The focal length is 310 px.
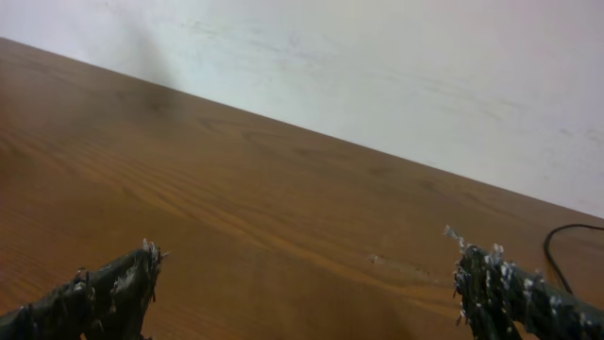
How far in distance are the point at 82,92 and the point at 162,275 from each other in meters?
0.497

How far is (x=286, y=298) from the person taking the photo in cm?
28.8

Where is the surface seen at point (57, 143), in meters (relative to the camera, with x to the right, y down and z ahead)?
(-0.345, -0.036, 0.433)

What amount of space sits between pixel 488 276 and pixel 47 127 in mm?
584

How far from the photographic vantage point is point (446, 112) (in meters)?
0.552

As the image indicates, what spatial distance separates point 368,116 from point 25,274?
534mm

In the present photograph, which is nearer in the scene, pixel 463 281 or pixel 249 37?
pixel 463 281

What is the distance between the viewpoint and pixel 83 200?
34.6 cm

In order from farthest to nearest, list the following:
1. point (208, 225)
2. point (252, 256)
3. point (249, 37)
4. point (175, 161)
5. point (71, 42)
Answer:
point (71, 42) > point (249, 37) > point (175, 161) > point (208, 225) > point (252, 256)

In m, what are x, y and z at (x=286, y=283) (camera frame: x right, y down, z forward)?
(-0.012, 0.114, 0.302)

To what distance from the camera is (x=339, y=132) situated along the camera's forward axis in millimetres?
628

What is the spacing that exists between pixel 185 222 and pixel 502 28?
54.4 centimetres

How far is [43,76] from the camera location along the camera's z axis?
623 millimetres

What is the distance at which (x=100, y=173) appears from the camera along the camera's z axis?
0.393 metres

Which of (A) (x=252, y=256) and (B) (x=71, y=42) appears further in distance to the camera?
(B) (x=71, y=42)

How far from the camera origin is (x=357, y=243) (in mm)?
372

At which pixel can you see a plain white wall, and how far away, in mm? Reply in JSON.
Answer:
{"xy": [378, 65], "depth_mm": 550}

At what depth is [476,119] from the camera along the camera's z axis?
1.778 ft
